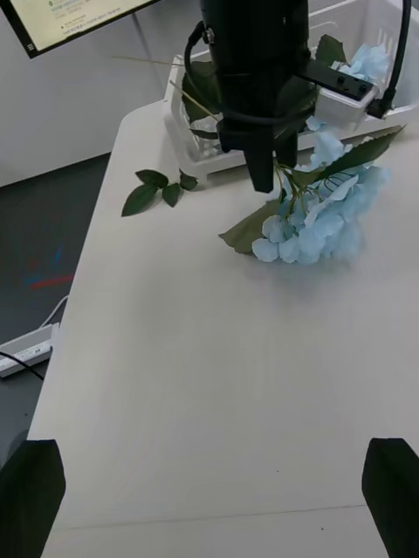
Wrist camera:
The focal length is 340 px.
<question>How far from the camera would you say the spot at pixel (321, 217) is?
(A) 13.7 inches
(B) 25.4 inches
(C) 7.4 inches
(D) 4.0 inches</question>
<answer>(A)</answer>
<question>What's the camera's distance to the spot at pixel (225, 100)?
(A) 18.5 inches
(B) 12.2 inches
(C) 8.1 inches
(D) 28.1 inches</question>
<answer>(B)</answer>
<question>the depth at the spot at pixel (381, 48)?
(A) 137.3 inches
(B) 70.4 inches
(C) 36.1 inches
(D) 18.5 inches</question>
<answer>(D)</answer>
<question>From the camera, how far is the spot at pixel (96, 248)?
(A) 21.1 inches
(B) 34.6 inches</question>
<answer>(A)</answer>
